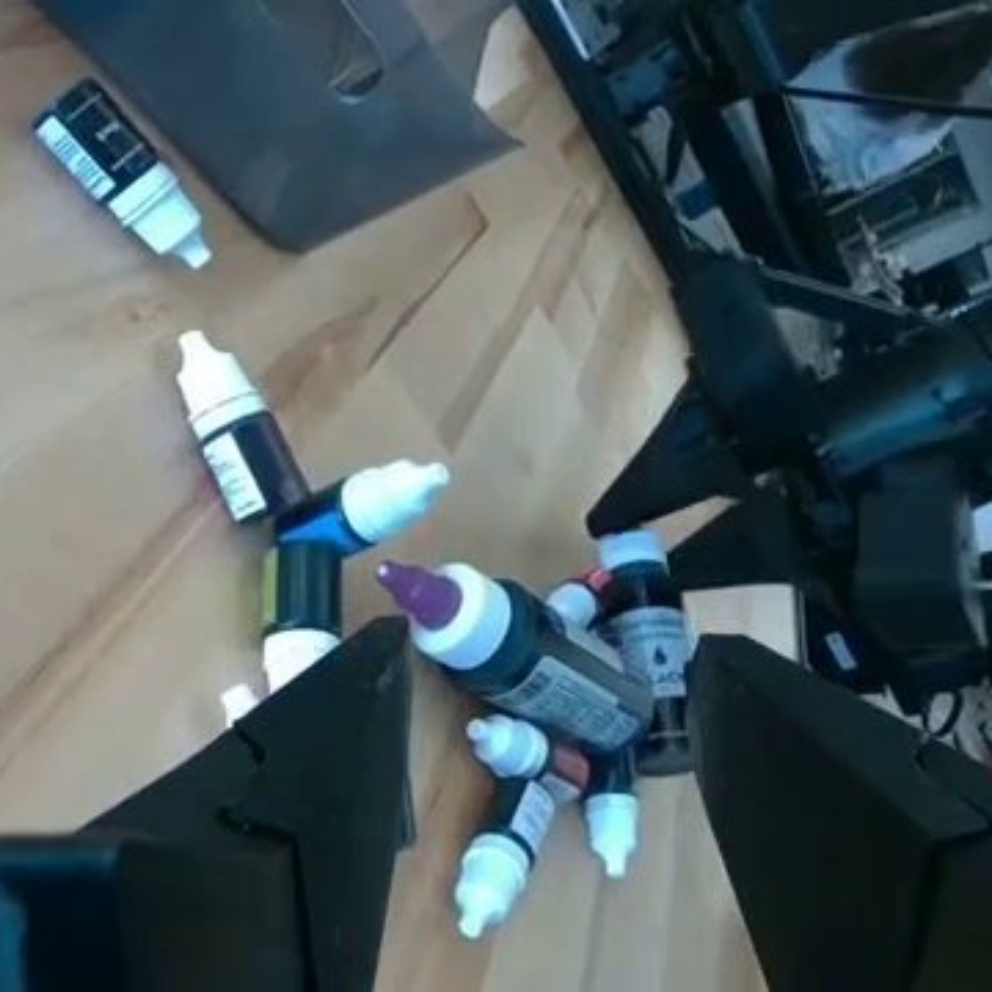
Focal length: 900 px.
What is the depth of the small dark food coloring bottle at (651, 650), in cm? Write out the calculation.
Physical size ≈ 7.4 cm
Endpoints: (622, 536), (683, 771)
Size in the image = √((683 − 622)² + (771 − 536)²) = 243 px
Distance from the camera = focal length × physical size ÷ size in the image = 900 × 7.4 ÷ 243 = 27.4 cm
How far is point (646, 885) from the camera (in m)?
0.264
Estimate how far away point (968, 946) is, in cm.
5.7
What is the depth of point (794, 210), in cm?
80.5
